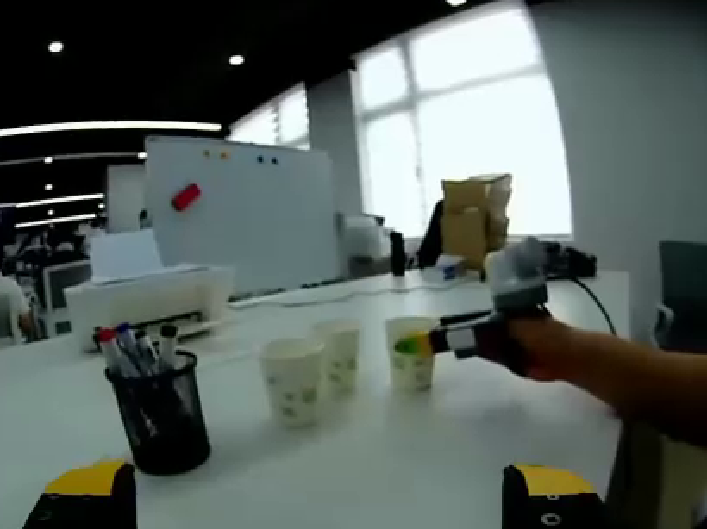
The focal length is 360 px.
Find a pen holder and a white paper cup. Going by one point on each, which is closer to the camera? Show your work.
Pen holder: pixel (159, 404), depth ~ 27.9 cm
White paper cup: pixel (288, 360), depth ~ 34.9 cm
Depths: 27.9 < 34.9
Answer: pen holder
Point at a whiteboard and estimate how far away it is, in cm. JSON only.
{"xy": [257, 221], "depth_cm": 138.5}
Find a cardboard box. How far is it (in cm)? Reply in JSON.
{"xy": [473, 223], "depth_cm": 151.0}
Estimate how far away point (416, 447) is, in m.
0.310
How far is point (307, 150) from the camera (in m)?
1.526
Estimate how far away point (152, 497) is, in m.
0.253
